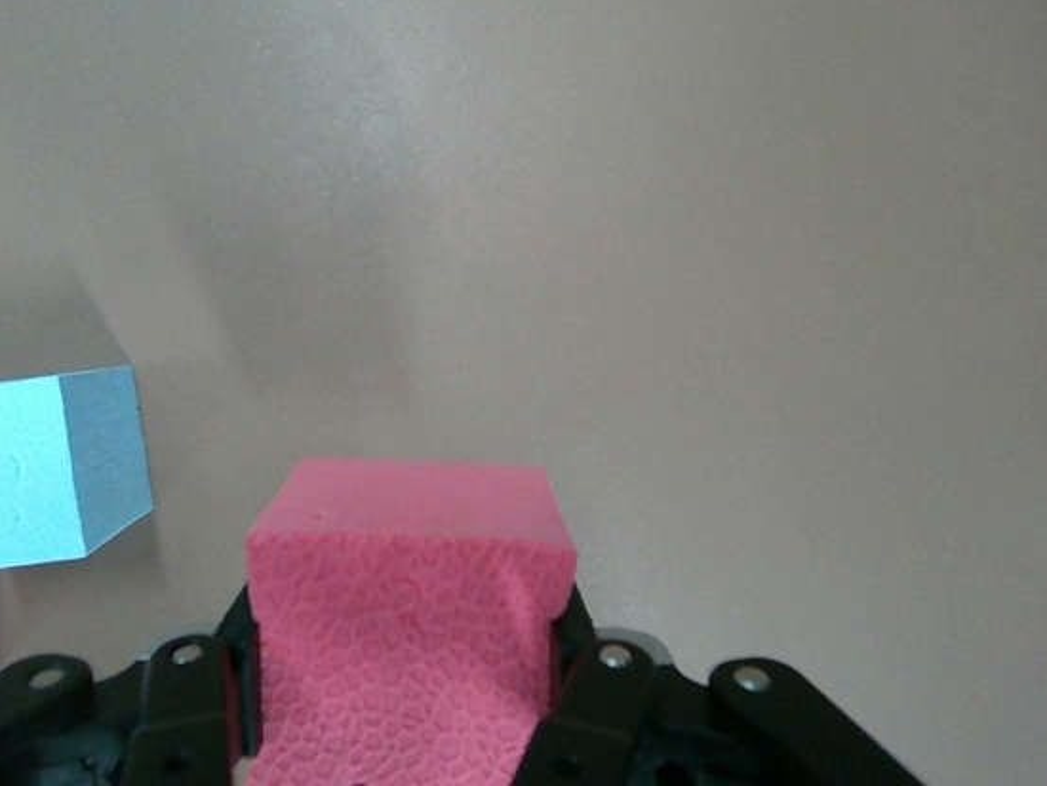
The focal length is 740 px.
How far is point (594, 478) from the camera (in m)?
0.306
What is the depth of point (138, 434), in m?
0.292
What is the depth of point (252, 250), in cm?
29.5
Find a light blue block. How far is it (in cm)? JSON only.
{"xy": [12, 472], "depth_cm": 23.5}
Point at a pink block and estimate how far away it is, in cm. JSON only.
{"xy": [414, 581], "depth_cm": 13.0}
